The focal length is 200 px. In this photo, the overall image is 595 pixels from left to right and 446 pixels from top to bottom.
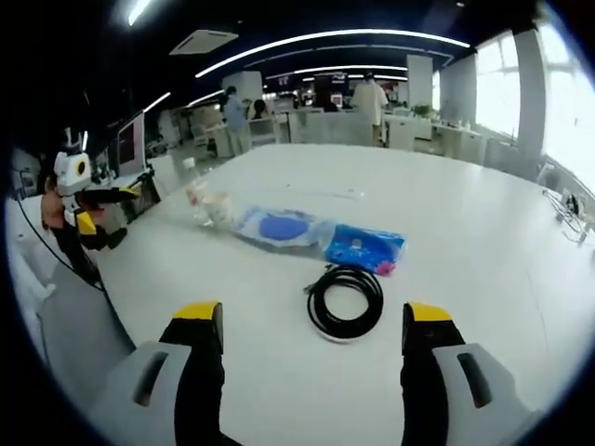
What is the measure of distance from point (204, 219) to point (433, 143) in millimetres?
5358

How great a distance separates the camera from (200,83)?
4041 mm

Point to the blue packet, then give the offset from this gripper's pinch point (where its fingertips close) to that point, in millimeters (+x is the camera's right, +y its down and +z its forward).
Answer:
[364,249], offset (92, 5, 219)

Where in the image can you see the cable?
(346,302)

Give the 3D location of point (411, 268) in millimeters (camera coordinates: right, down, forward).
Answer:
(180, 90, 304)

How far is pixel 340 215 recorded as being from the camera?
0.462 metres

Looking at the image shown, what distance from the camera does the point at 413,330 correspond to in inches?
2.74

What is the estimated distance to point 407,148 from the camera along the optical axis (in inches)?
106.85

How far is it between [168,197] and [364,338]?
0.852m

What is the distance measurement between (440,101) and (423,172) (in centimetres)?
607.4

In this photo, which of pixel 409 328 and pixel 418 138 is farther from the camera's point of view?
pixel 418 138

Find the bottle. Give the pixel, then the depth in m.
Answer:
(200, 203), 0.430 m

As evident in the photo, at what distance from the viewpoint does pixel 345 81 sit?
9.257 feet

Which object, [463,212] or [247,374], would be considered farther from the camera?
[463,212]

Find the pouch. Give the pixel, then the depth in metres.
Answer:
(282, 226), 0.425 metres

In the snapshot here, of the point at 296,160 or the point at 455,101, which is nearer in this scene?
the point at 296,160

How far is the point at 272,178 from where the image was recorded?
2.294ft

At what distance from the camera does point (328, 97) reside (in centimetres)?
295.9

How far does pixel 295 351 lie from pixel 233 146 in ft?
13.202

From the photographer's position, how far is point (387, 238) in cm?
33.2

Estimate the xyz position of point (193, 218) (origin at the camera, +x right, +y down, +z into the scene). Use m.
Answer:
(-0.335, 0.007, 0.507)
